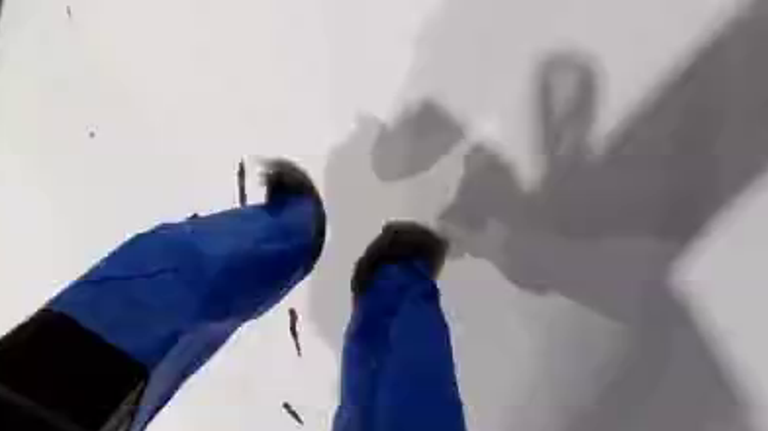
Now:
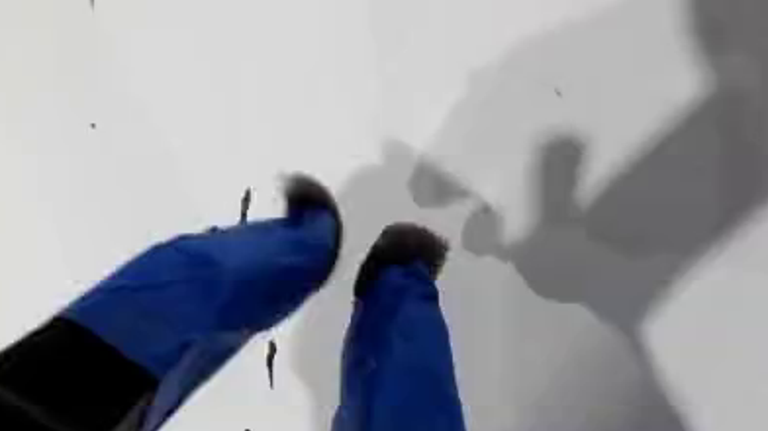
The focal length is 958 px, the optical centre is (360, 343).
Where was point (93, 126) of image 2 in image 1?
[96, 135]
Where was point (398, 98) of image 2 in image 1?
[361, 31]
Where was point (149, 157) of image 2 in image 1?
[150, 152]
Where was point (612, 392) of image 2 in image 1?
[623, 285]
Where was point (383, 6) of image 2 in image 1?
out of view
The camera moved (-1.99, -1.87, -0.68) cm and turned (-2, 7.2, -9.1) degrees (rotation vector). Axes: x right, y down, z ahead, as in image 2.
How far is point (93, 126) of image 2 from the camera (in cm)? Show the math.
Same point in image 1: (96, 135)
Lens distortion: small
With the camera's turn undone = (96, 135) rotated by (2, -7.2, 9.1) degrees = (0, 39)
Disparity in x = 0 - 93 = -93 px
Pixels from centre = 0 - 360 = -360 px
Depth = (focal length * move right - pixels from centre * move ahead) / disparity = (958 * (-1.99) - (-360) * (-0.68)) / (-93) = (-1906.42 - 244.8) / (-93) = -2151.22 / (-93) = 23.1 cm
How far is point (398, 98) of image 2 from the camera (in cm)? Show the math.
Same point in image 1: (361, 31)
Lens distortion: small
With the camera's turn undone = (361, 31) rotated by (2, -7.2, 9.1) degrees = (293, -13)
Disparity in y = -13 - 98 = -111 px
Pixels from centre = -13 - 343 = -356 px
Depth = (focal length * move down - pixels from centre * move ahead) / disparity = (958 * (-1.87) - (-356) * (-0.68)) / (-111) = (-1791.46 - 242.08) / (-111) = -2033.54 / (-111) = 18.3 cm
